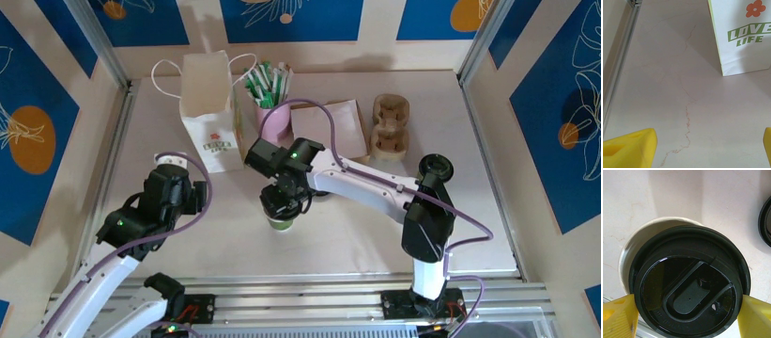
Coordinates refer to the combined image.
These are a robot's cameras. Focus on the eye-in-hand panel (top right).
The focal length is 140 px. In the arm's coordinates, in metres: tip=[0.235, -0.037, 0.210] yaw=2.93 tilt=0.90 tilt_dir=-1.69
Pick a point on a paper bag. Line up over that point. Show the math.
Paper bag: pixel (745, 38)
Going straight down, the gripper lands at: (721, 144)
Error right in the image ≈ 0.053 m
Error up in the image ≈ 0.158 m
Image right, in the arm's axes = (cos(yaw), sin(yaw)) = (cos(2.93), sin(2.93)) = (-0.978, 0.210)
Image up, in the arm's axes = (-sin(yaw), cos(yaw)) = (-0.210, -0.978)
Move = error right × image right + error up × image up = 0.053 × (-0.978, 0.210) + 0.158 × (-0.210, -0.978) = (-0.085, -0.143) m
Target = tip + move = (0.235, -0.037) + (-0.085, -0.143) = (0.150, -0.180) m
Distance to move = √((-0.085)² + (-0.143)²) = 0.166 m
Lined up already (within 0.02 m)? 0.166 ≥ 0.02, so no
